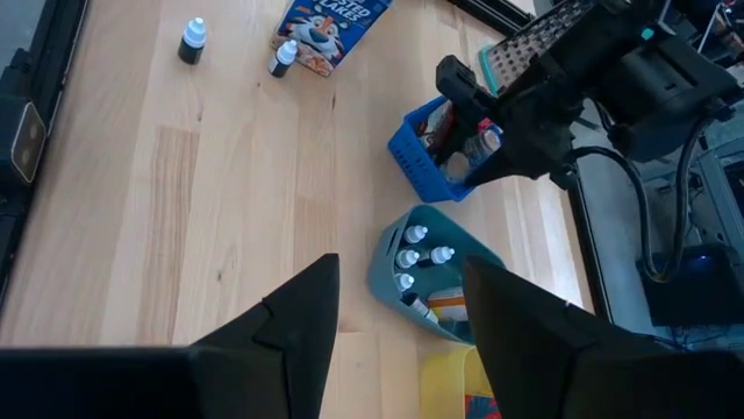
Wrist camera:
Operator: whats the distance to the teal tray seen at (x=437, y=278) from the gripper fingers
A. 0.72 m B. 0.35 m
Robot: B
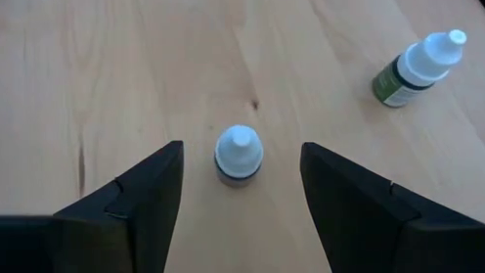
Operator: whats the distance to the white-capped bottle seen at (x=420, y=67) from the gripper fingers
A. 0.08 m B. 0.18 m C. 0.05 m D. 0.12 m
Robot: A
